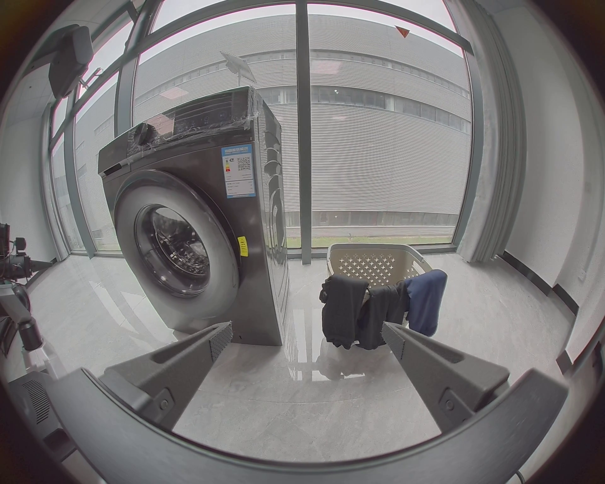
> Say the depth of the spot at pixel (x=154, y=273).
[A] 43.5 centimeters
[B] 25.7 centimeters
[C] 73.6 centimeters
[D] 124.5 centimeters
[A] 43.5 centimeters
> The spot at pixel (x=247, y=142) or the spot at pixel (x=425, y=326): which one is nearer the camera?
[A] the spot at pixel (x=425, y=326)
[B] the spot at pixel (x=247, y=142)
[B] the spot at pixel (x=247, y=142)
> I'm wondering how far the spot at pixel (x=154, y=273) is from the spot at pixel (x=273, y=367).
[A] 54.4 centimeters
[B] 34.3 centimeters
[A] 54.4 centimeters
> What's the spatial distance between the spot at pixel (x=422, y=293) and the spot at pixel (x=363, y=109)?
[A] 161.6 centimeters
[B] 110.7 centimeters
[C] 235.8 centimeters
[B] 110.7 centimeters
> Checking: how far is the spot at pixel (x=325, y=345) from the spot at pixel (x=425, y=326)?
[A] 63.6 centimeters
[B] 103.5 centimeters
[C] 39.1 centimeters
[C] 39.1 centimeters
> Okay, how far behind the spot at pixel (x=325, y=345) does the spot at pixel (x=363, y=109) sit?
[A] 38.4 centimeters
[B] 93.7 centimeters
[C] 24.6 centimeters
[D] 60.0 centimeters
[C] 24.6 centimeters
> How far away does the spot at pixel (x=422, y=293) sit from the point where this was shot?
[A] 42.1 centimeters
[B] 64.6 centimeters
[A] 42.1 centimeters
